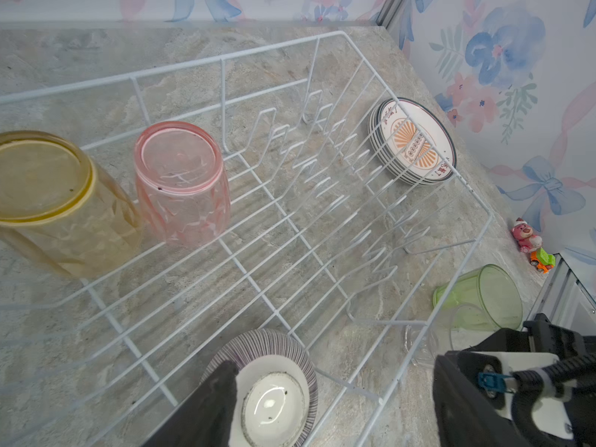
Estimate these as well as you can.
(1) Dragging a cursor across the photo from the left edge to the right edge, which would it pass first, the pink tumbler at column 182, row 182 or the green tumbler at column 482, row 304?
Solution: The pink tumbler.
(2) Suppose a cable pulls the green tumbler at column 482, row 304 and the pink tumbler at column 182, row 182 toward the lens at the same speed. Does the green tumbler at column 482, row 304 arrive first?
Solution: No.
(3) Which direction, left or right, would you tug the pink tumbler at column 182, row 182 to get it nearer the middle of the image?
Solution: Right.
